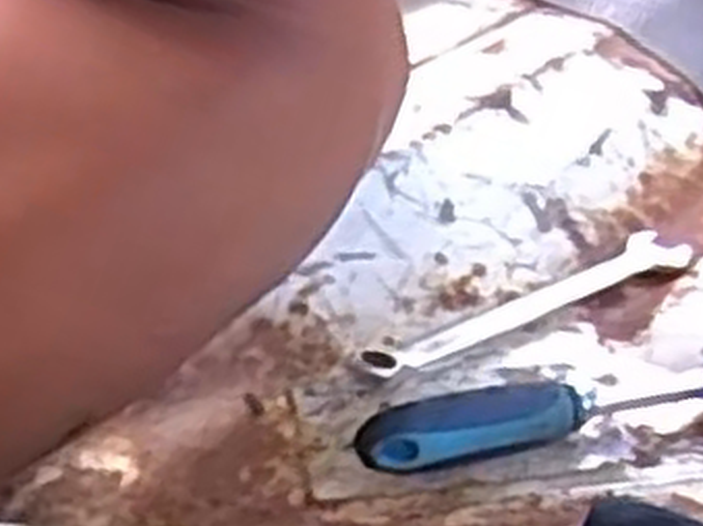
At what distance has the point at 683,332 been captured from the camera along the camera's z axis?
1.366ft

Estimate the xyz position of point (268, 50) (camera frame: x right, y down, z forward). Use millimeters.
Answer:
(-19, -50, 323)

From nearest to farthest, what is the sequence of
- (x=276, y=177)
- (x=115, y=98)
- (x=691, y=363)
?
(x=115, y=98) → (x=276, y=177) → (x=691, y=363)

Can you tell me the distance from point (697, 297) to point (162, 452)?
0.179 meters

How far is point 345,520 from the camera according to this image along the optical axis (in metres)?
0.344

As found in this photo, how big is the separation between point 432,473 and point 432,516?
0.058 ft

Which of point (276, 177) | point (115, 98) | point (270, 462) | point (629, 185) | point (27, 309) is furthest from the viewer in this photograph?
point (629, 185)

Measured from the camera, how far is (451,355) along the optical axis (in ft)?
1.355

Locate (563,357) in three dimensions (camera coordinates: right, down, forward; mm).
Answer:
(65, 29, 413)

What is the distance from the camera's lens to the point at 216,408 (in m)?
0.380

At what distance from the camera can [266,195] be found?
1.057 ft

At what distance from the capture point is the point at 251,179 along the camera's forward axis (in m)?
0.314

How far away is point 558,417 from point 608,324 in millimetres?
77

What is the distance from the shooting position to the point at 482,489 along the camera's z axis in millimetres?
355

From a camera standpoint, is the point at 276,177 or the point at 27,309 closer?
the point at 27,309

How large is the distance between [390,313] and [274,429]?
0.060 meters

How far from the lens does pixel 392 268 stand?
421mm

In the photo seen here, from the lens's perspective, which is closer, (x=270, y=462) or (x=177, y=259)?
(x=177, y=259)

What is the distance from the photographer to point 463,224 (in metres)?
0.438

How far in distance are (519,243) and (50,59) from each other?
0.193 metres

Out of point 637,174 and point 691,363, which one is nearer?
point 691,363

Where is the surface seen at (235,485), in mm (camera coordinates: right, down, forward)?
(-30, 58, 356)
